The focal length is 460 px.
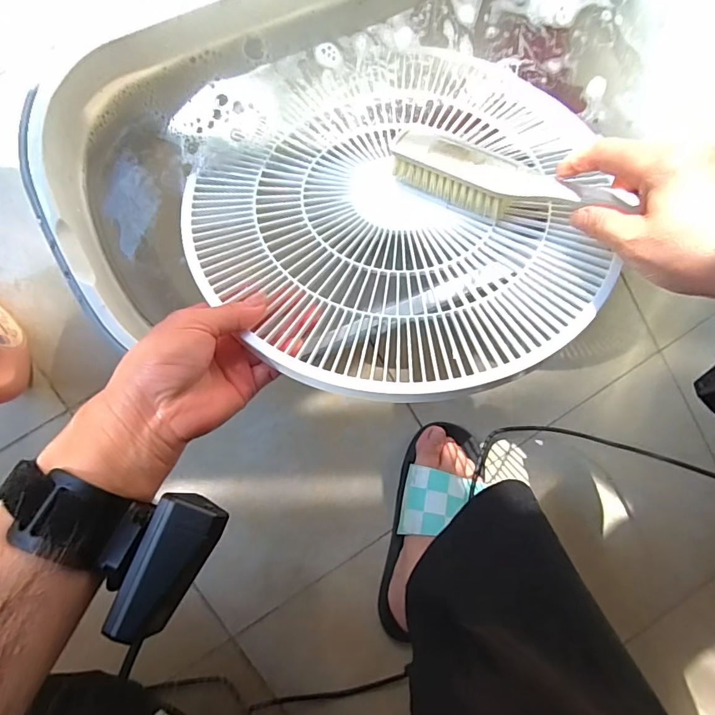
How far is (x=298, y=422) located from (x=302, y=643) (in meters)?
0.25

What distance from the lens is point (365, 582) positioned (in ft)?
1.73

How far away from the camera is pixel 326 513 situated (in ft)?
1.69

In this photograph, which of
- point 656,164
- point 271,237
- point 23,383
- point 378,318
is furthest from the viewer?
point 23,383

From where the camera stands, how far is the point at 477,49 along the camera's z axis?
0.38 metres

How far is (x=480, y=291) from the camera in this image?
307 mm

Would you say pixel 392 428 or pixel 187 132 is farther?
pixel 392 428

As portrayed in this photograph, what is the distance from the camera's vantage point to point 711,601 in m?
0.61

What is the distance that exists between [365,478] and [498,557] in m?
0.22

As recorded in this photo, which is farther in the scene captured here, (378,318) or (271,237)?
(271,237)

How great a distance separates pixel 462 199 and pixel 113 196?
26.0 centimetres

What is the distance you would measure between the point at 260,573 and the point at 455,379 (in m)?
0.36

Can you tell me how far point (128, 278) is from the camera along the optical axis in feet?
1.17

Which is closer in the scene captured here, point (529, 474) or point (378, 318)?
point (378, 318)

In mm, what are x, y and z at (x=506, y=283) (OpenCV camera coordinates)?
(100, -50, 310)

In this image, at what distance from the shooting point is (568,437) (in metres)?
0.55

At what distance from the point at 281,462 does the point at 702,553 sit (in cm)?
55.9

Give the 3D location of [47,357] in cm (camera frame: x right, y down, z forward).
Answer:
(-31.2, 0.0, 46.5)

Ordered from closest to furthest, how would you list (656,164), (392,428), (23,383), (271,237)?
(656,164)
(271,237)
(23,383)
(392,428)

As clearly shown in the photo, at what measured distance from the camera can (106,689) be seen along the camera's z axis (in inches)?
18.93

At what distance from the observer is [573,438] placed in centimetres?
54.8

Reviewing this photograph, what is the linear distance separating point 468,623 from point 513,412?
0.27 metres

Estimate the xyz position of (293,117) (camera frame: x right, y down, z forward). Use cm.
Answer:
(-5.1, -19.0, 36.7)
